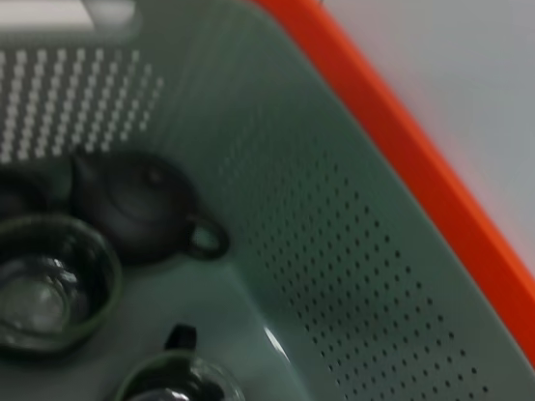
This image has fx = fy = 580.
the depth at the small dark teapot located at (133, 196)? Give it in mm. Tell me briefly.
365 mm from the camera.
Can the hand, opened 200 mm, get around the small dark teapot located at (133, 196)?
yes
